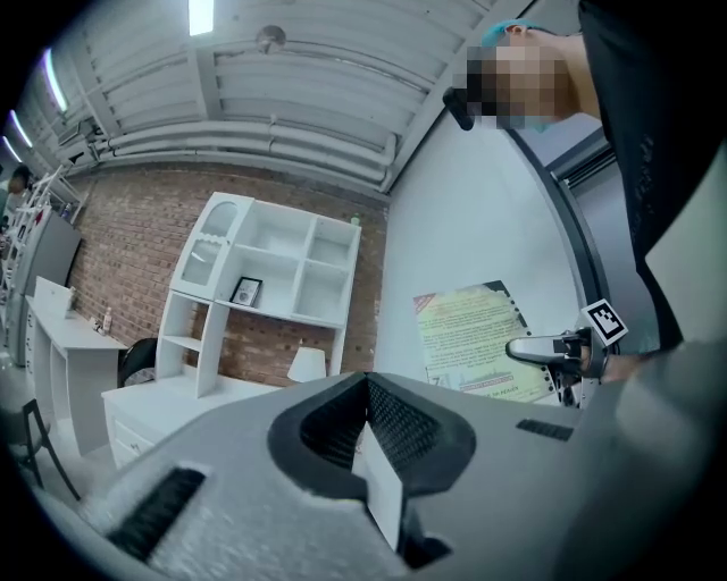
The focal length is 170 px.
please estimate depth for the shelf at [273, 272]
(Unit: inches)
41.1
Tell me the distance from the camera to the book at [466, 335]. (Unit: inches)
8.8
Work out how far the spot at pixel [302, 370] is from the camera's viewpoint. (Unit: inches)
32.0
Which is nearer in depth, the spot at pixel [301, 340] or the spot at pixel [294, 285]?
spot at pixel [294, 285]
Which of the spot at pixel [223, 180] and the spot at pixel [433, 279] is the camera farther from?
spot at pixel [223, 180]
